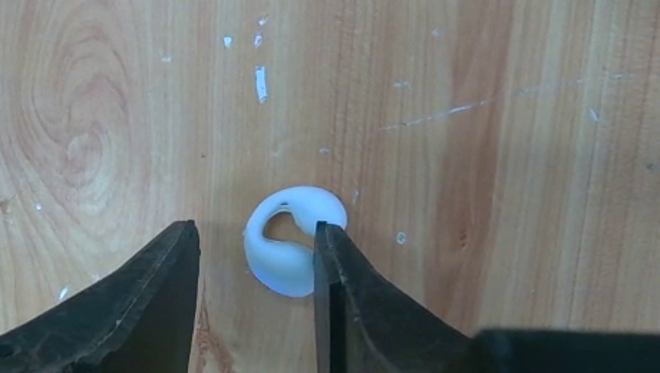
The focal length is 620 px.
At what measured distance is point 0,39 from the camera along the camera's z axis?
0.148 metres

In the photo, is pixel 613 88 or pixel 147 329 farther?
pixel 613 88

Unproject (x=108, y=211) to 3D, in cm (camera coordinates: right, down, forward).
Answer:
(-5.9, 0.7, 15.9)

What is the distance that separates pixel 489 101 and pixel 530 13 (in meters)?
0.023

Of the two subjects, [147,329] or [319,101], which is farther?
[319,101]

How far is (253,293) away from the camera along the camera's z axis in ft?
0.545

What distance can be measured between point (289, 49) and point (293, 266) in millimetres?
56

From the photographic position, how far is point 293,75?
15.4 centimetres

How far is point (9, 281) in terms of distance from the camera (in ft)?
0.533

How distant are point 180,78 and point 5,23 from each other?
0.154 feet

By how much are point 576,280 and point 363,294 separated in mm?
94

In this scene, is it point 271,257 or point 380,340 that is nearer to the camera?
point 380,340

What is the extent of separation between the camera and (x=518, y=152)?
0.528ft

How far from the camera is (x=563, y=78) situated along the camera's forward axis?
157 mm

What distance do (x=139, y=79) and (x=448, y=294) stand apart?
0.324ft

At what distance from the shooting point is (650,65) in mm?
158

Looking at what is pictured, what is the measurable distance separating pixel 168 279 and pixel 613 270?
0.389 feet

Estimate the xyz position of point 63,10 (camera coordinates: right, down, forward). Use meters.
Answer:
(-0.067, -0.044, 0.148)

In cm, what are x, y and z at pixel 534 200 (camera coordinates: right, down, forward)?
(5.2, 0.3, 16.4)

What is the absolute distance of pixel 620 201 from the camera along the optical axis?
0.165 meters

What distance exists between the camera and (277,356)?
0.171 meters
